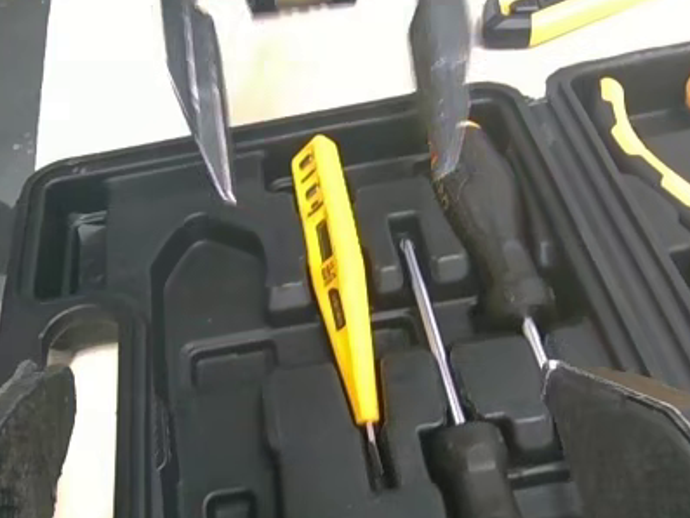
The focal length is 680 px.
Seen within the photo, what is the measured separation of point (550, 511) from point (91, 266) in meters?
0.175

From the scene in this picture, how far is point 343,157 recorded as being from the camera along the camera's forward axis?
26.4 cm

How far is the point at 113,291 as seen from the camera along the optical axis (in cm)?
22.2

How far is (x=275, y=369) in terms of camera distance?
8.50 inches

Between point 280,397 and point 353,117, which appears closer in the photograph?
point 280,397

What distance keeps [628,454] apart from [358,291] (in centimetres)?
13.6

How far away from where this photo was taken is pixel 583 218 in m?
0.221

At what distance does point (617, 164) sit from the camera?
0.789ft

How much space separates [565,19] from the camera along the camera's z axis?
32.3cm

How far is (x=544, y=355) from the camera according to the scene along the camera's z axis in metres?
0.201

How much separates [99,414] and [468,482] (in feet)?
0.380

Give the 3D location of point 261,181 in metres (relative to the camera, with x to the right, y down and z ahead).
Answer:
(-0.032, -0.028, 0.254)

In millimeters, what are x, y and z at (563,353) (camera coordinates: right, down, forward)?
(62, 27, 201)

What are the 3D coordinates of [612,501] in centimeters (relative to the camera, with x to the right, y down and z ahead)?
(3.2, 2.9, 8.5)

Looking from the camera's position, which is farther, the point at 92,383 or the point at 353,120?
the point at 353,120

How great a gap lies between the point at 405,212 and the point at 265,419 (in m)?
0.089

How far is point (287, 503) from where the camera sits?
0.175 m

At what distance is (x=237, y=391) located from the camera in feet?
0.683

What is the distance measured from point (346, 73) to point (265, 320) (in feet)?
0.471

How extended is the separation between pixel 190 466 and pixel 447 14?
0.482ft

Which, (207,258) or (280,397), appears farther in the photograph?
(207,258)
